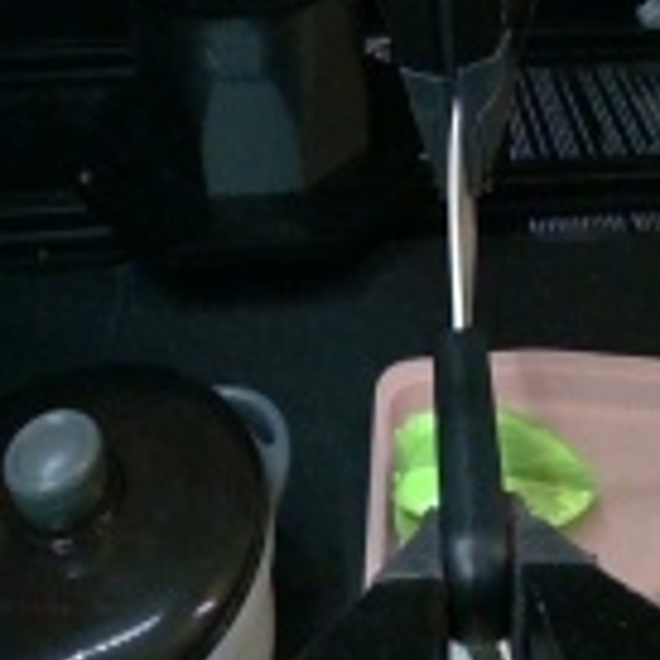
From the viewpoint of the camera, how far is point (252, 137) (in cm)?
42.3

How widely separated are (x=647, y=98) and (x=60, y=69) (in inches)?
17.09

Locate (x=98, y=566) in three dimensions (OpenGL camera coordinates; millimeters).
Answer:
(-66, -52, -225)

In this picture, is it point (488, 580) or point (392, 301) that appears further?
point (392, 301)

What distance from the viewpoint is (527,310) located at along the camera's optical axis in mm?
399

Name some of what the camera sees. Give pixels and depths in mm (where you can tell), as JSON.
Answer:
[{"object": "black pot", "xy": [60, 609], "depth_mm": 218}, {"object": "pink cutting board", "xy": [652, 460], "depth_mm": 323}, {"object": "green starfruit", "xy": [517, 469]}, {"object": "knife", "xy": [460, 267]}]

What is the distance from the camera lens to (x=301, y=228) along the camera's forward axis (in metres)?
0.418

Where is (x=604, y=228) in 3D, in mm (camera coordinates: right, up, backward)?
(164, 46, -442)

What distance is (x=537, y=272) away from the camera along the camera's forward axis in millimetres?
419

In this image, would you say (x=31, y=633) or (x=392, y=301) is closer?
(x=31, y=633)

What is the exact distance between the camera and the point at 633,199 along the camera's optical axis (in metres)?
0.452

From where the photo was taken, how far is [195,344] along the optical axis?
0.398m

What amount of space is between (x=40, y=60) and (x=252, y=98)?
0.255 meters

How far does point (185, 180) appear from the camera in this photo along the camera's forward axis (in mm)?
447

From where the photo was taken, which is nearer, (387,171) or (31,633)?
(31,633)

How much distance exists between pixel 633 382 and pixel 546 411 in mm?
43

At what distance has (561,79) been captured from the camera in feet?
1.901

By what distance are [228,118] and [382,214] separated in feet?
0.295
